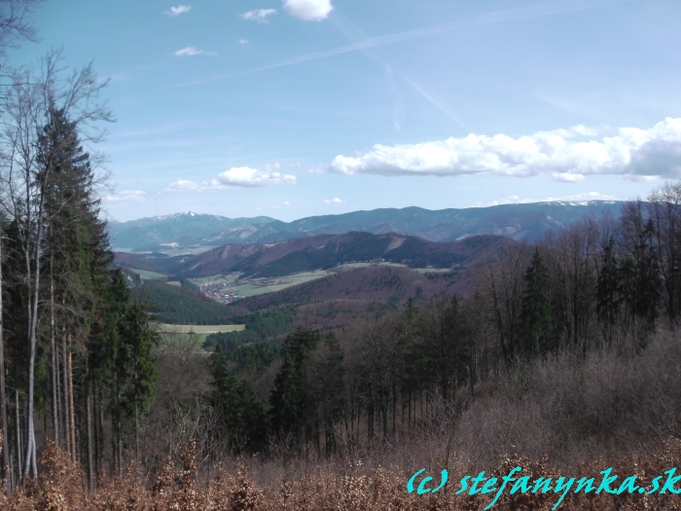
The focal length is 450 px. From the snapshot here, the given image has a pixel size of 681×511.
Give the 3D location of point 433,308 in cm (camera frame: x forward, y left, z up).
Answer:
(3897, -797, -451)

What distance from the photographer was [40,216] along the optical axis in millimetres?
11742

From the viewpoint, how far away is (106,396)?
22219 millimetres

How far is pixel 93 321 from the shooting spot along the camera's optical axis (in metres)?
15.8

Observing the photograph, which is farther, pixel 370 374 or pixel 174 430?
pixel 370 374

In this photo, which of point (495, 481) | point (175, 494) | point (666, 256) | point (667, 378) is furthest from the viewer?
point (666, 256)

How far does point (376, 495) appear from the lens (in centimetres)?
616

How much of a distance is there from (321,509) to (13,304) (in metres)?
14.0

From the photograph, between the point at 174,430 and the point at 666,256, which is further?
the point at 666,256

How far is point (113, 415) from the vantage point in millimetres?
23219

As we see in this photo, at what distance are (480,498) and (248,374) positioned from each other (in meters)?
45.0

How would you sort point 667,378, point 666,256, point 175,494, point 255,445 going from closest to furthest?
point 175,494, point 667,378, point 666,256, point 255,445

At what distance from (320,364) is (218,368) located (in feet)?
24.9

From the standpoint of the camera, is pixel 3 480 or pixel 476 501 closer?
pixel 476 501

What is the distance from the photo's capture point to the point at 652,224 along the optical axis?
29422 mm

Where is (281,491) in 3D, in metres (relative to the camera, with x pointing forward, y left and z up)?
(6.88, 0.89, -3.57)

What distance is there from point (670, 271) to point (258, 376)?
3753cm

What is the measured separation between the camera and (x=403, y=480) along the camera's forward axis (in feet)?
23.4

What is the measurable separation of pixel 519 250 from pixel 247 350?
136ft

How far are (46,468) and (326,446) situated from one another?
24.4m

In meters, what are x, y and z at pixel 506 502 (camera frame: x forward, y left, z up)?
(5.88, -2.15, -3.20)

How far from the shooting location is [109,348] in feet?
63.3

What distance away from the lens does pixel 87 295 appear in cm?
1314
